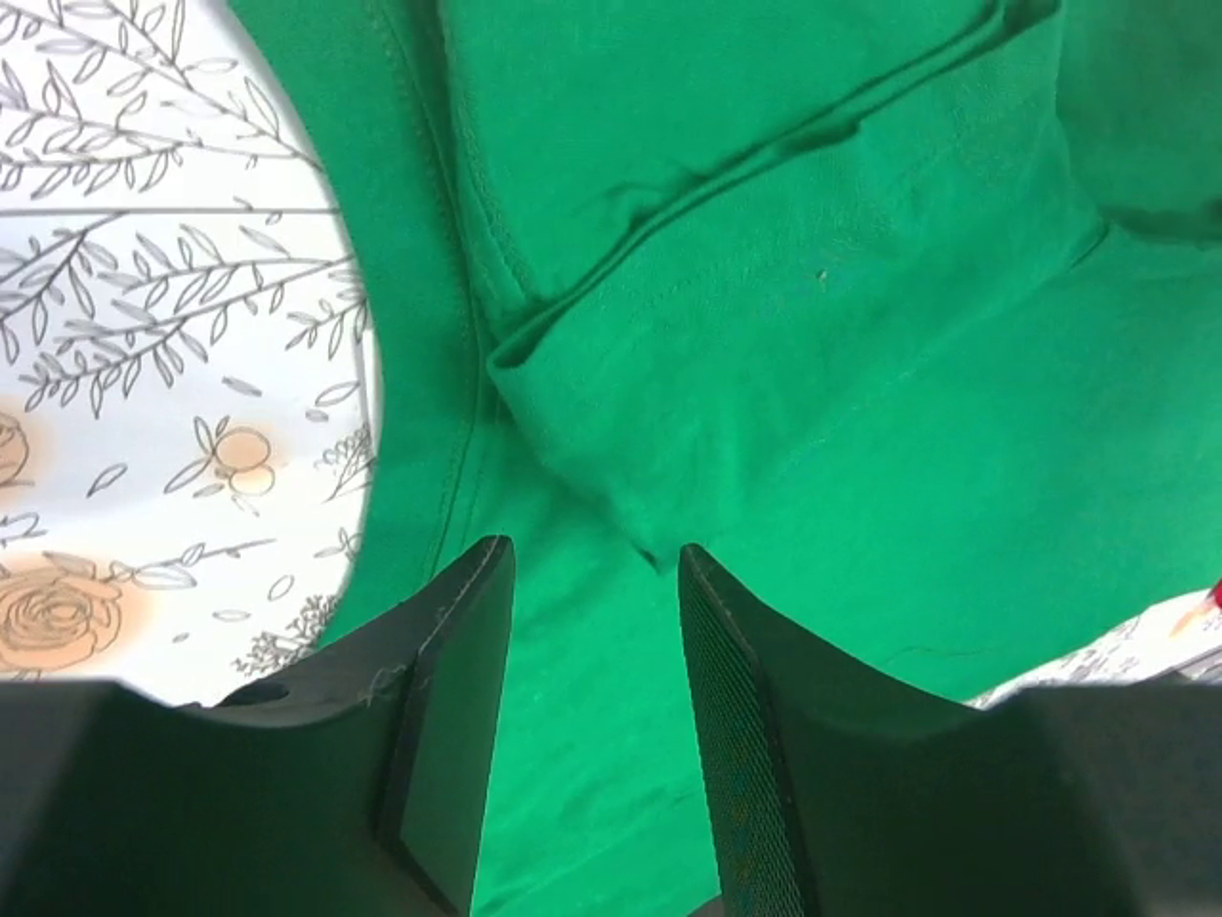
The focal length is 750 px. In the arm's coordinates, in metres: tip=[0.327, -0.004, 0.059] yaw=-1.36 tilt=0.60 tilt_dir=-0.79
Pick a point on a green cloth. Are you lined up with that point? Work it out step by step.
Green cloth: at (833, 295)
Spot straight below the gripper: (505, 459)
Error right in the picture ≈ 0.087 m
Error up in the picture ≈ 0.029 m
Picture right, in the arm's axes = (cos(yaw), sin(yaw)) = (cos(-1.36), sin(-1.36)) = (0.209, -0.978)
Picture up, in the arm's axes = (-sin(yaw), cos(yaw)) = (0.978, 0.209)
Move = error right × picture right + error up × picture up = 0.087 × (0.209, -0.978) + 0.029 × (0.978, 0.209) = (0.047, -0.079) m
New position = tip + move = (0.327, -0.004) + (0.047, -0.079) = (0.374, -0.083) m
Distance to move = √(0.047² + (-0.079)²) = 0.092 m
Lined up (within 0.02 m)? 0.092 ≥ 0.02, so no
